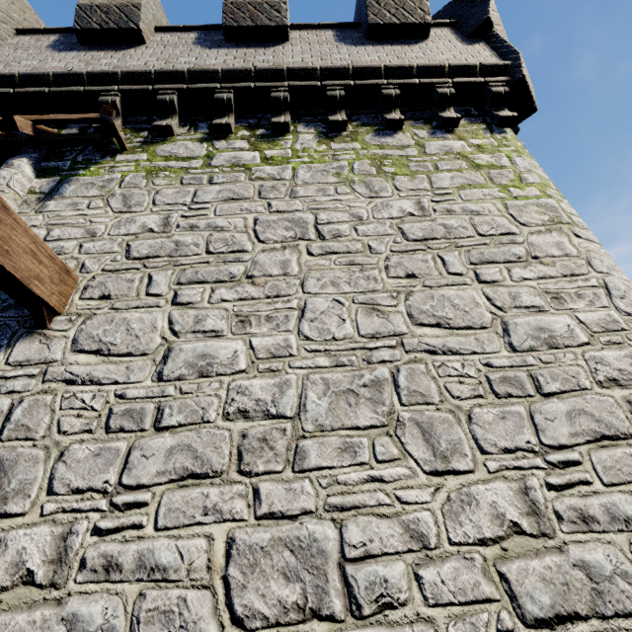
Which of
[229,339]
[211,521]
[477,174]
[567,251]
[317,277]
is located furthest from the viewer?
[477,174]

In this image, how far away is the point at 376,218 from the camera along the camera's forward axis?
4.30 m

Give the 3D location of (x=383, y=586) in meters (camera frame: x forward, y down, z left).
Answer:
(2.18, 1.86, -0.47)

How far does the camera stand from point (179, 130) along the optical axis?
5602 millimetres

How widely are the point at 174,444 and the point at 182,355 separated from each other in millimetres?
859

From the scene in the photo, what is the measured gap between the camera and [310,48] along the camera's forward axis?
6.49 meters

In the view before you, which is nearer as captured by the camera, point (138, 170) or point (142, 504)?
point (142, 504)

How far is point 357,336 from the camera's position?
3.28m

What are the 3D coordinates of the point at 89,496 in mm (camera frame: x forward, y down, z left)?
(2479, 1414, 1778)

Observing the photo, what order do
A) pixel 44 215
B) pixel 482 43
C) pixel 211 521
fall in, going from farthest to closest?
1. pixel 482 43
2. pixel 44 215
3. pixel 211 521

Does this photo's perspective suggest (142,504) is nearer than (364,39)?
Yes

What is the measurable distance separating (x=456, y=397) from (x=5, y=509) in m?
3.79

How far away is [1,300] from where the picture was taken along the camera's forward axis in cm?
353

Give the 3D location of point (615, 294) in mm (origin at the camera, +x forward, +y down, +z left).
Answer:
(3584, -241, -3399)

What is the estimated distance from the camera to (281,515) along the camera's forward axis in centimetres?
241

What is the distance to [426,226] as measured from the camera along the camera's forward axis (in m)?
4.21

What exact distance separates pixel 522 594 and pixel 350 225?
12.6 feet

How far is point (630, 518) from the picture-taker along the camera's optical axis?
240cm

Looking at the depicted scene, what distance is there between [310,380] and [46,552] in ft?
7.56

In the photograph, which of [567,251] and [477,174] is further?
[477,174]

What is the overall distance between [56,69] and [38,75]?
384mm

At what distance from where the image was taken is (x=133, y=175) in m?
4.86

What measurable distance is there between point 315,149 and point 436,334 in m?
3.78
